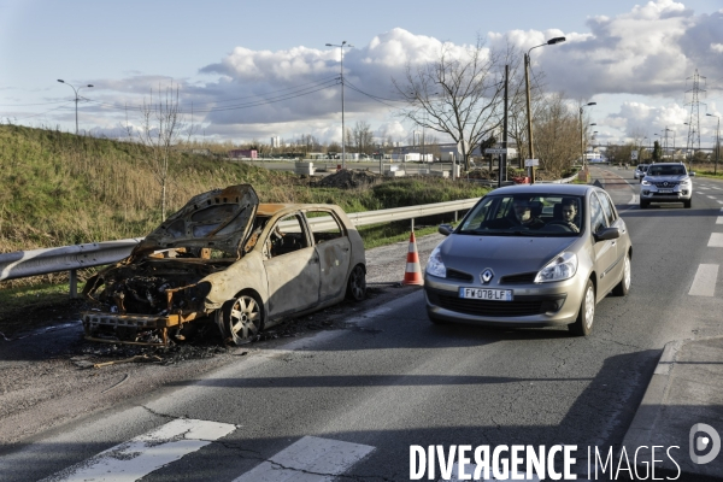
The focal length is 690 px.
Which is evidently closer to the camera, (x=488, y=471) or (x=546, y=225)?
(x=488, y=471)

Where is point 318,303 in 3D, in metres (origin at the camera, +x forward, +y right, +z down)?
(8.34, -0.52, 0.75)

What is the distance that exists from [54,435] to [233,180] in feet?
75.5

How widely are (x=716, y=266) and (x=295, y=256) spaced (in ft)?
26.7

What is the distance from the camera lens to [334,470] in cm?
409

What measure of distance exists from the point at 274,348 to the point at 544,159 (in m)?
54.9

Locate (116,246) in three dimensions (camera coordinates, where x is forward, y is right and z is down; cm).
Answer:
(1003, -355, 8)

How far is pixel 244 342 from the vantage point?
23.2ft

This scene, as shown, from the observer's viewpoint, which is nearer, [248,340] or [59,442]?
[59,442]

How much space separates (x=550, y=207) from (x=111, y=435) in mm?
5562

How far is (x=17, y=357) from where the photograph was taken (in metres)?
6.70

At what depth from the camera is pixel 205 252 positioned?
8055 millimetres

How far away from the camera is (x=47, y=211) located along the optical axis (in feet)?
57.8

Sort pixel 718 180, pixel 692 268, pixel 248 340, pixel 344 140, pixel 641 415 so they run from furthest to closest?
pixel 718 180 > pixel 344 140 > pixel 692 268 > pixel 248 340 > pixel 641 415

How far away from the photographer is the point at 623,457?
13.7 ft

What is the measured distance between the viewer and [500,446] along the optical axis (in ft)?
14.7

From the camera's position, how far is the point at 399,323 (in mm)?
8055

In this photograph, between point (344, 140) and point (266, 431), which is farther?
point (344, 140)

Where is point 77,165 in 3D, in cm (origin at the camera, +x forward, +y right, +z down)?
(2050, -841, -223)

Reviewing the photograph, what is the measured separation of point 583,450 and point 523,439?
15.2 inches

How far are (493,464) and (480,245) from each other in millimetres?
3593

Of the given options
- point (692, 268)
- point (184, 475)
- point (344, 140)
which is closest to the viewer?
point (184, 475)

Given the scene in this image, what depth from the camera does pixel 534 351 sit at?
6812 mm
